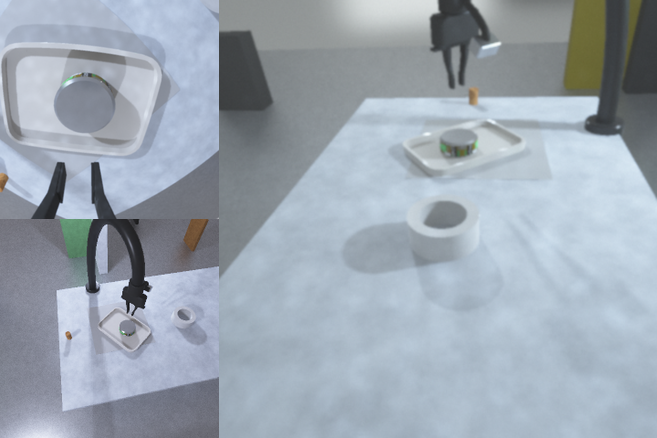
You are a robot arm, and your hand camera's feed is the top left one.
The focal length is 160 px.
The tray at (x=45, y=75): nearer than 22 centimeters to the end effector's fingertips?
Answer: Yes.
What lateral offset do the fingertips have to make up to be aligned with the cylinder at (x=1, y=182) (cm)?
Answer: 21.2 centimeters left.
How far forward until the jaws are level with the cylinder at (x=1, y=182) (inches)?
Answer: 5.1 inches.
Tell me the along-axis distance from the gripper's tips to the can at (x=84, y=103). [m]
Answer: 0.108 meters.
